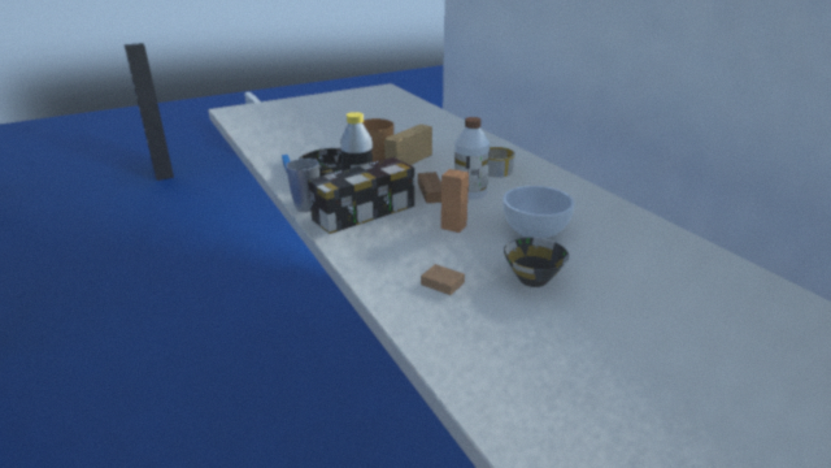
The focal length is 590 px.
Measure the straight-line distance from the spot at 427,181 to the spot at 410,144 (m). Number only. 0.15
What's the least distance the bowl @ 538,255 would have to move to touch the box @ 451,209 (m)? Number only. 0.13
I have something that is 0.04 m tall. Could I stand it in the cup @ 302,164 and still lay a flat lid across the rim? Yes.
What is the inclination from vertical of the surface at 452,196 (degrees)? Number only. 0
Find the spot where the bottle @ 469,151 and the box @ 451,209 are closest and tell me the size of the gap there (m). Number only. 0.10
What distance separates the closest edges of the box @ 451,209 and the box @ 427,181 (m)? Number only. 0.08
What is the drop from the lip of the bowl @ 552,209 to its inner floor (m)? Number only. 0.05
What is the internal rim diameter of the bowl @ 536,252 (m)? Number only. 0.09
